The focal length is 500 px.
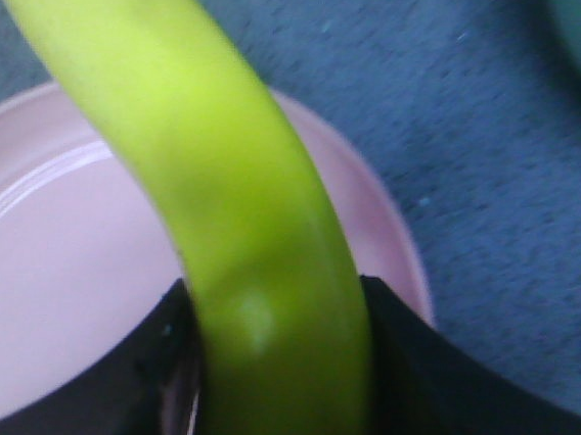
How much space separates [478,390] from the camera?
0.071m

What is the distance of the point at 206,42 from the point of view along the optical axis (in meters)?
0.090

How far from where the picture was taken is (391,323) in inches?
3.58

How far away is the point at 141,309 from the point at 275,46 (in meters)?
0.123

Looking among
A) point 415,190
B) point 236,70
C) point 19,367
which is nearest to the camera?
point 236,70

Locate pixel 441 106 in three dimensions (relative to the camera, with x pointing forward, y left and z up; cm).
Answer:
(21.1, -6.3, 4.6)

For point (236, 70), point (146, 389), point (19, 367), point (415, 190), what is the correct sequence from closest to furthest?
point (146, 389), point (236, 70), point (19, 367), point (415, 190)

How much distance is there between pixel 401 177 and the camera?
0.661ft

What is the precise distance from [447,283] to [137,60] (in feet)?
0.474

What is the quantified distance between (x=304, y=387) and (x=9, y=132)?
6.71 inches

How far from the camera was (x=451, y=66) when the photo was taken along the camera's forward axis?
0.217 m

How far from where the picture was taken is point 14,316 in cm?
18.1

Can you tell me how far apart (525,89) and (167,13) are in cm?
17.5

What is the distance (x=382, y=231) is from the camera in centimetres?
17.9

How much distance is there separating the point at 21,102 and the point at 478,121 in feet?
0.597

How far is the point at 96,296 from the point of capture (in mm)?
184

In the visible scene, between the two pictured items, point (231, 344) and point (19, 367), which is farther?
point (19, 367)

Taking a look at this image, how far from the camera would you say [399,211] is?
0.648 ft

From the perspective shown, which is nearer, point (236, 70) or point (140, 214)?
point (236, 70)

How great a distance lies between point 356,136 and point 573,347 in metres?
0.111

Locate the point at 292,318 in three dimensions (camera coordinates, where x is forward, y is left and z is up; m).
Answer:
(0.087, 0.000, -0.017)

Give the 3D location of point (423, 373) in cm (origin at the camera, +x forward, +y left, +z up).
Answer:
(7.5, -1.9, -2.2)

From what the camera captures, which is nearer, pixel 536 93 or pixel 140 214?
pixel 140 214
